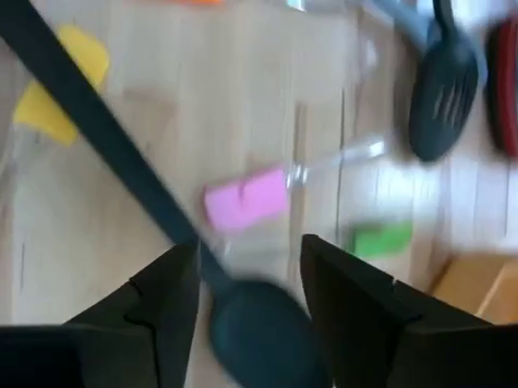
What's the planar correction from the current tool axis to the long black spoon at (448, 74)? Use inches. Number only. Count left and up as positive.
-6.7, 1.9
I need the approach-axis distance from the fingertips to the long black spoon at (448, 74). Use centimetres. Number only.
21.0
